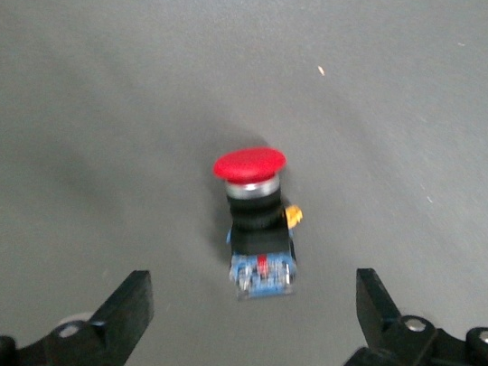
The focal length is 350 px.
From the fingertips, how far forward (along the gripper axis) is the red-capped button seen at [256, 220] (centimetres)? 2.3 centimetres
